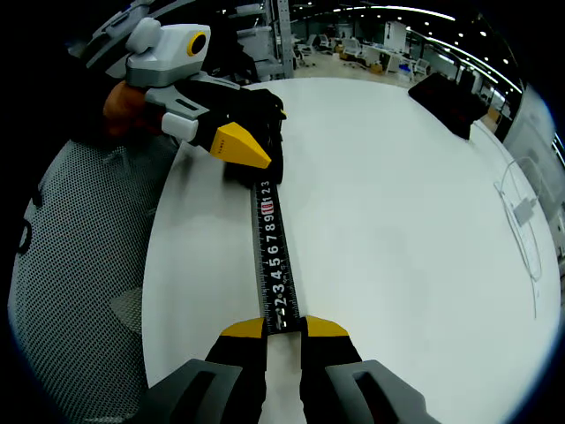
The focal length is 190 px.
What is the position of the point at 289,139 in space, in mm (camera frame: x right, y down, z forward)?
(5, -114, 230)

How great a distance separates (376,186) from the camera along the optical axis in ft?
0.600

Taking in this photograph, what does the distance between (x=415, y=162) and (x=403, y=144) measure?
0.040 metres

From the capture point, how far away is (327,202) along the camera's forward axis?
17.5 cm

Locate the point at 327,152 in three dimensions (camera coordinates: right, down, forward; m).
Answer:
(0.051, -0.089, 0.213)

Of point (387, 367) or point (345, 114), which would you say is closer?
point (387, 367)

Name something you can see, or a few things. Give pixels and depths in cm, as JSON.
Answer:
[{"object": "blade", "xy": [267, 234], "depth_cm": 13.3}]

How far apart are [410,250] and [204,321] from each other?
19.2 centimetres

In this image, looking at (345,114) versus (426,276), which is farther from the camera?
(345,114)

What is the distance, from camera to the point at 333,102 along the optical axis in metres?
0.290

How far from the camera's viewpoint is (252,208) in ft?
0.557

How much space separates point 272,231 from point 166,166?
23.0 centimetres

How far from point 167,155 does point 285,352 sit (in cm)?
31.1

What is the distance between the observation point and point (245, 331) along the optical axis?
3.21 inches

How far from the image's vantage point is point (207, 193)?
0.196 meters

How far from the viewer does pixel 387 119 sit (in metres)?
0.261

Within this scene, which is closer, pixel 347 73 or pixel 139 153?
pixel 139 153

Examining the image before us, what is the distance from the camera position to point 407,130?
0.247 meters
